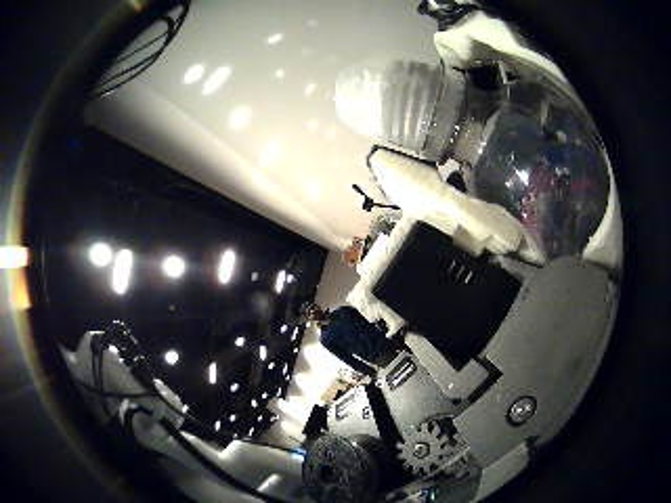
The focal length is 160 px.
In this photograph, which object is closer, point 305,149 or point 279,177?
point 305,149

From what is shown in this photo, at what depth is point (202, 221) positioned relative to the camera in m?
2.322

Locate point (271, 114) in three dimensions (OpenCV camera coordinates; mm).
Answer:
(-293, -619, 579)

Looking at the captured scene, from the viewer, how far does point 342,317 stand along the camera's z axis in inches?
61.10

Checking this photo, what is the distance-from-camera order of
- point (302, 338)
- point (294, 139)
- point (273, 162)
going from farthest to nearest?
point (302, 338) > point (273, 162) > point (294, 139)

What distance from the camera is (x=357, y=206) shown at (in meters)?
1.468

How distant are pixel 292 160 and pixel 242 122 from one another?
400mm

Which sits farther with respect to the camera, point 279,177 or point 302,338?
point 302,338

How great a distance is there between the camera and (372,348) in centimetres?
132.3

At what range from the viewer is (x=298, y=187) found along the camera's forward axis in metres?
1.393

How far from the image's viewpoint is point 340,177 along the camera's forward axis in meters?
1.044

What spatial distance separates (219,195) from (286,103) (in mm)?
2558

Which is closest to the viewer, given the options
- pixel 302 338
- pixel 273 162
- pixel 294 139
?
pixel 294 139

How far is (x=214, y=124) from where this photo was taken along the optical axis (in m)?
0.650

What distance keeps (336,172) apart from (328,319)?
139.9 cm

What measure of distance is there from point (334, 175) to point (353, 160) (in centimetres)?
23.3

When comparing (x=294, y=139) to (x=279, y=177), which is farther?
(x=279, y=177)

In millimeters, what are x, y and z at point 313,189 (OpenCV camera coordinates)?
(-187, -510, 1368)

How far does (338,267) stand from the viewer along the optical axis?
242.24 inches

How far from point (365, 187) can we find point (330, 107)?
64.0cm

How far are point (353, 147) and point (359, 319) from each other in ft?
4.800

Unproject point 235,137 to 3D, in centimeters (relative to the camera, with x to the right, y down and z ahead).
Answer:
(-62.0, -69.3, 78.2)

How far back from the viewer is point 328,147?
0.770 metres
